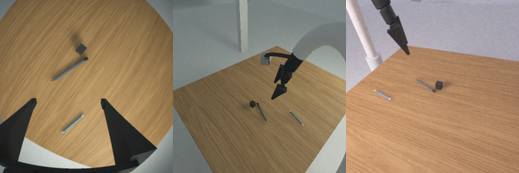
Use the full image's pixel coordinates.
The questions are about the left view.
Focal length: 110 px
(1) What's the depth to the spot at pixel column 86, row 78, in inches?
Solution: Approximately 13.5 inches.
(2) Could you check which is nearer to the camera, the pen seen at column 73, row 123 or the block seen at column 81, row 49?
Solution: The block is nearer.
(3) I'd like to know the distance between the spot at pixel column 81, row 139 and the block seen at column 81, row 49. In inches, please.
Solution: 13.1 inches or so.
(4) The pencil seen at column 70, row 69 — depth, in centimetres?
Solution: About 32.0 centimetres from the camera.
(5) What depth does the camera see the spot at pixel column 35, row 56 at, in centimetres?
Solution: That's 30.3 centimetres.
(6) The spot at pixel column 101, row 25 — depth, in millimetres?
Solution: About 318 millimetres from the camera.
